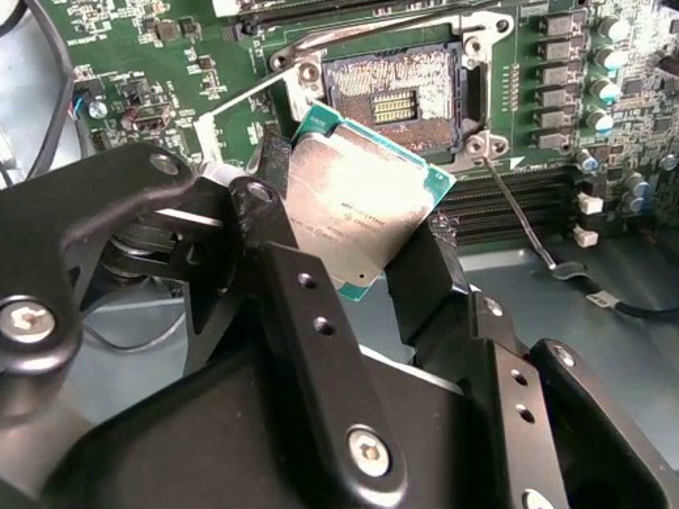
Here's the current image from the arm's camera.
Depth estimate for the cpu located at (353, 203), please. 14.5cm.
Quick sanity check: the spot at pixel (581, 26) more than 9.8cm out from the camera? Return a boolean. True
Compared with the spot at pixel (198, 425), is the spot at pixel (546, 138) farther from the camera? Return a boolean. True
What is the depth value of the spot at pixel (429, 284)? 13.3cm.
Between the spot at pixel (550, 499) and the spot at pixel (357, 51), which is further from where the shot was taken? The spot at pixel (357, 51).
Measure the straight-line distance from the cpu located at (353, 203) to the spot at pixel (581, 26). 14.5cm.
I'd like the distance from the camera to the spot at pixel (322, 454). 6.2cm.
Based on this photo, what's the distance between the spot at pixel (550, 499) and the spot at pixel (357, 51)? 19.0cm.
